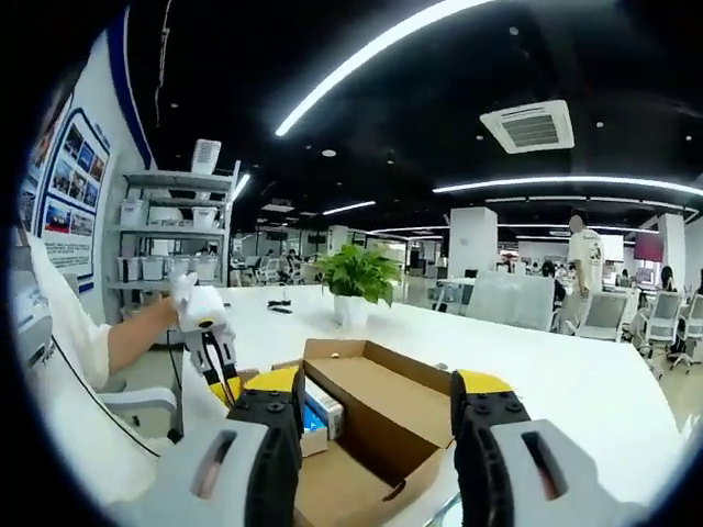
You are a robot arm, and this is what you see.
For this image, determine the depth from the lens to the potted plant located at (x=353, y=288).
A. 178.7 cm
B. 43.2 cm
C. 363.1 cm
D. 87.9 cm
D.
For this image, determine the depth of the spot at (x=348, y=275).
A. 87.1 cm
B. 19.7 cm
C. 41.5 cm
A.
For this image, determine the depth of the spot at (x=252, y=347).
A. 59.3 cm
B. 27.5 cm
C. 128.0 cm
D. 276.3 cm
A.
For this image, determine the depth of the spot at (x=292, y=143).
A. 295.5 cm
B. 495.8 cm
A.
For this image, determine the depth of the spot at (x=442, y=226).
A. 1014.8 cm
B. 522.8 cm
B.
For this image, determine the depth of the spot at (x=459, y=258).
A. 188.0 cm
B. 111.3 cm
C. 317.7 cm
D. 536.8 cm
D.
